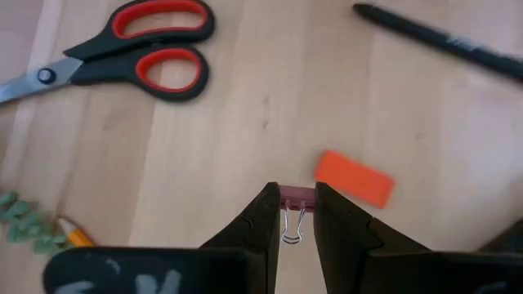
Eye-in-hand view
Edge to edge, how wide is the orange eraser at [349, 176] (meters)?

0.019 m

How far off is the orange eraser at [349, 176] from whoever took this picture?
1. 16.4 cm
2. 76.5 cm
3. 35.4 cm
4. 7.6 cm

1.

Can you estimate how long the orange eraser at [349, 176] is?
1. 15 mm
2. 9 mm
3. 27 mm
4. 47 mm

4.

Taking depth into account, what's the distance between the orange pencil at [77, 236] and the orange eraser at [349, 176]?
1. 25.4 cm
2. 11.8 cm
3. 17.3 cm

3.

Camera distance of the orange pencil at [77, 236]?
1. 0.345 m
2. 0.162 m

2.

